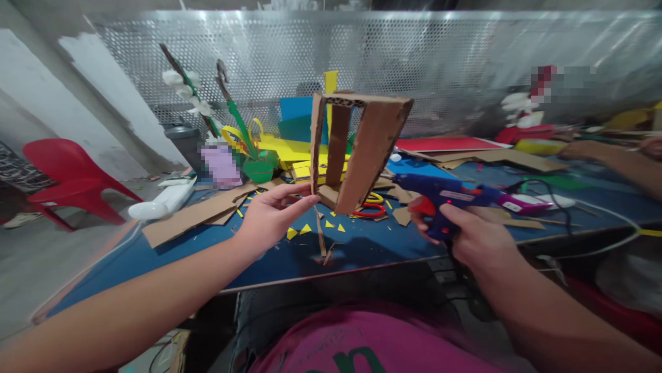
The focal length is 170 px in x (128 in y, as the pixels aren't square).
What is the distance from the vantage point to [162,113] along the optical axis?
38.9 centimetres

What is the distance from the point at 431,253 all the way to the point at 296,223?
0.794 feet

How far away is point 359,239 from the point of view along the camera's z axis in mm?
309

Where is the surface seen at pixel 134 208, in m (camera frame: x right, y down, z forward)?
(-0.403, 0.060, 0.278)

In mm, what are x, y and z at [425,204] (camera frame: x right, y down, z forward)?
(110, 28, 218)

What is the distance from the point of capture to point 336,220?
0.345 m

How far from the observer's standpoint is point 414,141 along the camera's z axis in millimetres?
659

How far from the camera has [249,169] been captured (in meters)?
0.410

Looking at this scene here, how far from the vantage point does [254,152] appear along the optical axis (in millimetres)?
396

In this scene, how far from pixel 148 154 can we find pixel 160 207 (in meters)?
1.526

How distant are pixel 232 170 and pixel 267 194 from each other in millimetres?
260

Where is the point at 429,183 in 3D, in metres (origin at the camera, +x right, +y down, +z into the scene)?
(0.101, -0.004, 0.194)

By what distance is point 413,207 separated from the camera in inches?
8.95

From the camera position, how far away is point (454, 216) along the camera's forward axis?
0.195 meters

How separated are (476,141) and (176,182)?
99.4 centimetres

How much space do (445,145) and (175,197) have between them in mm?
836

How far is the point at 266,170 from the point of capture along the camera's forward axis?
42.3 centimetres

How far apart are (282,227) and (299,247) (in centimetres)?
10.1
